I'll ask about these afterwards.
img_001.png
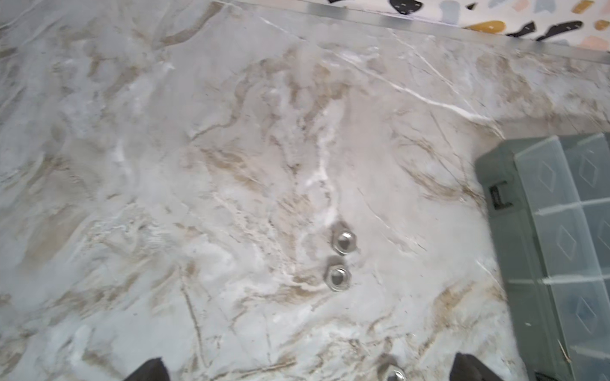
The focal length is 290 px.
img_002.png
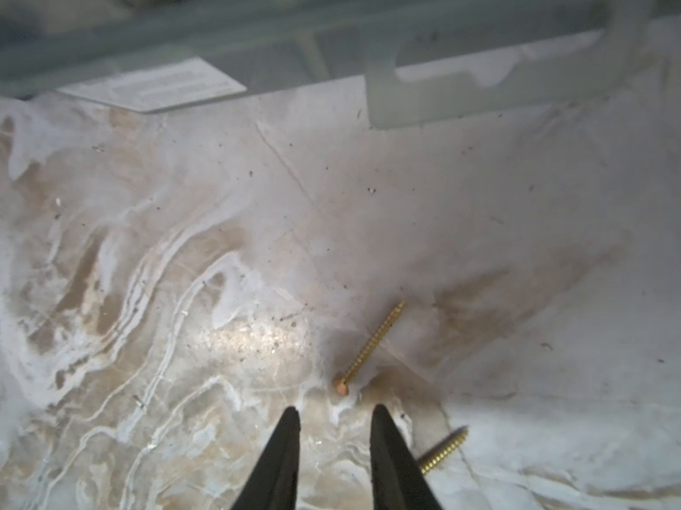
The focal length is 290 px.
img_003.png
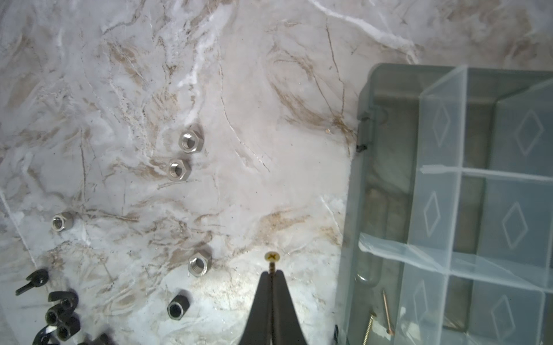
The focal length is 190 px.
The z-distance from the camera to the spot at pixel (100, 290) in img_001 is 10.0 inches.
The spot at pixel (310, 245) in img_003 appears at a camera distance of 8.5 inches.
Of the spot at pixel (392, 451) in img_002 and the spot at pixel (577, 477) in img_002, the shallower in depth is the spot at pixel (392, 451) in img_002.
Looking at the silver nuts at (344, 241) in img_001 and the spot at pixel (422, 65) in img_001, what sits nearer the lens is the silver nuts at (344, 241) in img_001.
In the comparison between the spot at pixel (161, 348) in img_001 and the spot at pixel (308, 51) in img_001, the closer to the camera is the spot at pixel (161, 348) in img_001.
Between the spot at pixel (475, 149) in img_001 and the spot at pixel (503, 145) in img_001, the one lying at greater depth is the spot at pixel (475, 149) in img_001.
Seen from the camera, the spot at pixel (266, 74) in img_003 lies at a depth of 8.8 inches.
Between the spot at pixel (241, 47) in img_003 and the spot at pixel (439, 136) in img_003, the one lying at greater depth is the spot at pixel (241, 47) in img_003.
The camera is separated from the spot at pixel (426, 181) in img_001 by 13.3 inches.
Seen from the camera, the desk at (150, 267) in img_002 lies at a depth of 4.4 inches.
